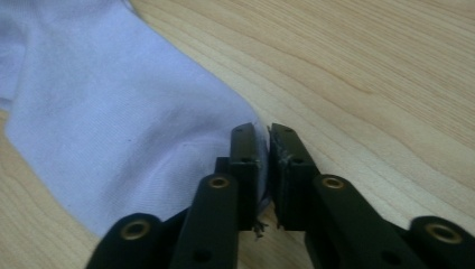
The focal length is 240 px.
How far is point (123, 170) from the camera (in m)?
0.090
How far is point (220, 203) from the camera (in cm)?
6.2
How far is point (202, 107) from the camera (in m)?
0.099
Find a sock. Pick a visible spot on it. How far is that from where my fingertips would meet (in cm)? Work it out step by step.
Where the fingertips would meet: pixel (256, 148), depth: about 11.2 cm
Sock: pixel (124, 116), depth: about 9.8 cm
Ahead = object depth - fingertip depth = 9.8 - 11.2 = -1.4 cm
Right of the fingertips: about -5.4 cm
Down from the fingertips: about -1.4 cm
Straight-line distance = sqrt(ahead^2 + right^2 + down^2) = sqrt((-1.4)^2 + (-5.4)^2 + (-1.4)^2) = 5.8 cm
